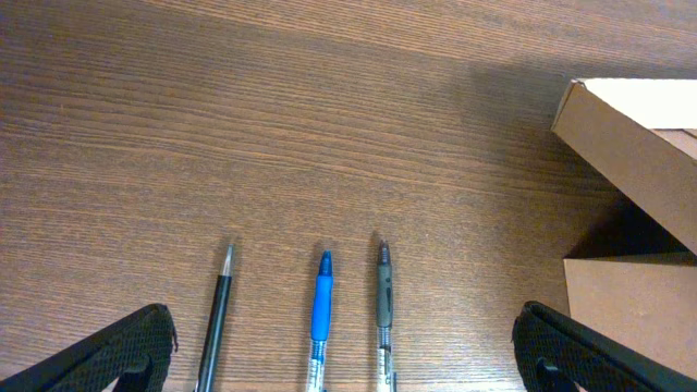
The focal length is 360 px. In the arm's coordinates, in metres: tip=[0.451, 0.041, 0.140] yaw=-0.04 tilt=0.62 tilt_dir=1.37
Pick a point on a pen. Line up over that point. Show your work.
Pen: at (325, 279)
Where the gripper would land: (323, 281)
Gap right in the image ≈ 0.000 m
Gap up in the image ≈ 0.001 m
Image right, in the arm's axes = (cos(yaw), sin(yaw)) = (cos(-0.04), sin(-0.04)) = (0.999, -0.040)
Image up, in the arm's axes = (-sin(yaw), cos(yaw)) = (0.040, 0.999)
Move = gap right × image right + gap up × image up = 0.000 × (0.999, -0.040) + 0.001 × (0.040, 0.999) = (0.000, 0.001) m
Target = tip + move = (0.451, 0.041) + (0.000, 0.001) = (0.451, 0.042) m
Distance to move = √(0.000² + 0.001²) = 0.001 m
Lined up already (within 0.02 m)? 0.001 < 0.02, so yes
